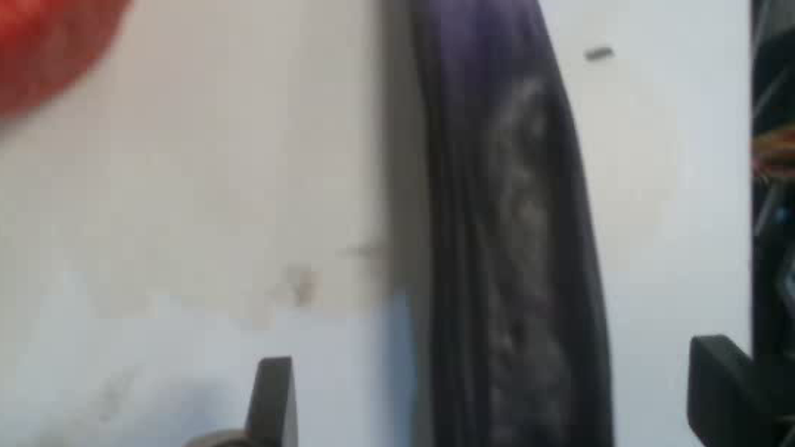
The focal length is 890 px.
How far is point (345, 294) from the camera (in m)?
0.234
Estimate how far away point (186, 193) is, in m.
0.231
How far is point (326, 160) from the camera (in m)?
0.236
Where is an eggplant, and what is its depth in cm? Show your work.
Position in the image: (521, 371)
Edges: (430, 198), (586, 186)
Span in pixels = √((586 - 430)² + (198 - 186)²) = 156 px
Actual span ≈ 3.7 cm
Distance = focal length × actual span / span in pixels = 890 × 3.7 / 156 = 21.1 cm
